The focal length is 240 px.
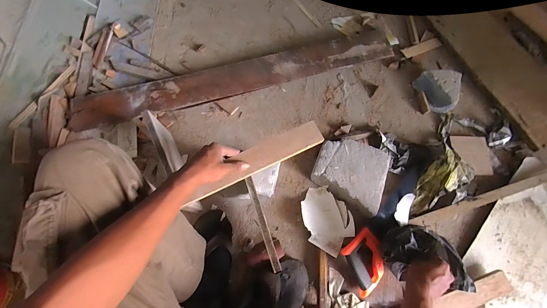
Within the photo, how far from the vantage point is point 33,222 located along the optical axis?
305 millimetres

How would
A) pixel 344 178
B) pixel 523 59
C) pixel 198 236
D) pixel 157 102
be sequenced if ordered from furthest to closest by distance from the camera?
pixel 523 59 > pixel 157 102 > pixel 344 178 > pixel 198 236

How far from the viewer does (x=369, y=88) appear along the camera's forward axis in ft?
2.805

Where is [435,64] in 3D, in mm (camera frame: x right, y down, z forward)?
(599, -331, 907)

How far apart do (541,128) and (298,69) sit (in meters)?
0.793

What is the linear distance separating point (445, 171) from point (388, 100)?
0.950ft

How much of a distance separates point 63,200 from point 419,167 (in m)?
0.846

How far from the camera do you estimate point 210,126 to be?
2.641ft

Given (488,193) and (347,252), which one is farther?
(488,193)

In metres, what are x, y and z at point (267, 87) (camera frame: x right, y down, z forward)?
(-0.019, -0.225, 0.821)

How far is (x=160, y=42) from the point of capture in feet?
2.961

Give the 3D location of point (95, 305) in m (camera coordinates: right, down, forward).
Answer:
(-0.183, 0.155, 0.251)

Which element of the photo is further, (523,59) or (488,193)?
(523,59)

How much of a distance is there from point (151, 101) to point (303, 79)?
1.660 feet

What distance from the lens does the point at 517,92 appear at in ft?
2.725

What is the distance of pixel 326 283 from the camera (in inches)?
25.05

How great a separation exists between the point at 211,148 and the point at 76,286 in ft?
0.911

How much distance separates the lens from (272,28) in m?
0.940

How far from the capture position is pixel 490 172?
75.0 centimetres

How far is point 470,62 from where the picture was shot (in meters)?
0.864

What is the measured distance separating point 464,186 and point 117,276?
0.853 m

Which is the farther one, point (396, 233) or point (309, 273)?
point (309, 273)

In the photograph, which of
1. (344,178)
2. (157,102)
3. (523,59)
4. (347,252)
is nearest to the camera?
(347,252)
